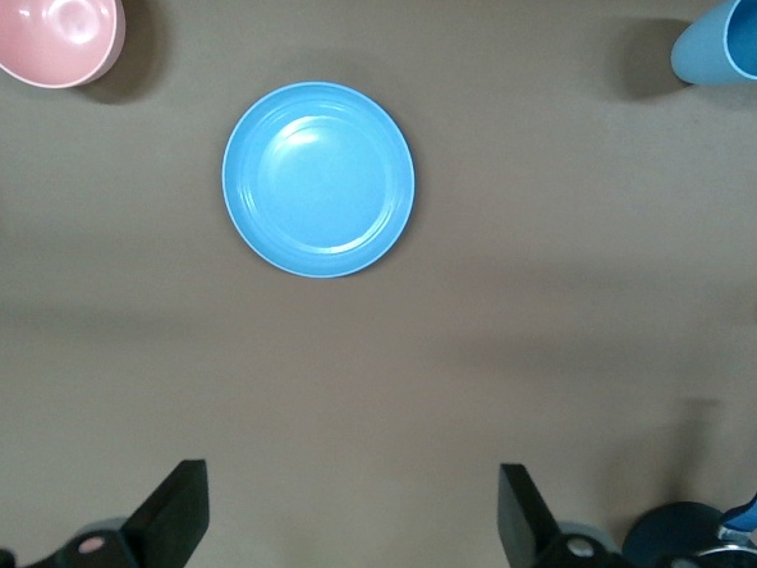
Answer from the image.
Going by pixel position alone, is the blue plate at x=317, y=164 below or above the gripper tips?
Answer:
Above.
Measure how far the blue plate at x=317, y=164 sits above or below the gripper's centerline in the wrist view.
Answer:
Up 0.155 meters.
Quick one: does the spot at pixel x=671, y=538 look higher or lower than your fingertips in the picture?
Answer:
Lower.
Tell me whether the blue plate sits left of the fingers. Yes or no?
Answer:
Yes.
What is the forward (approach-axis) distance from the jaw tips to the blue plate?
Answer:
Approx. 0.382 meters.
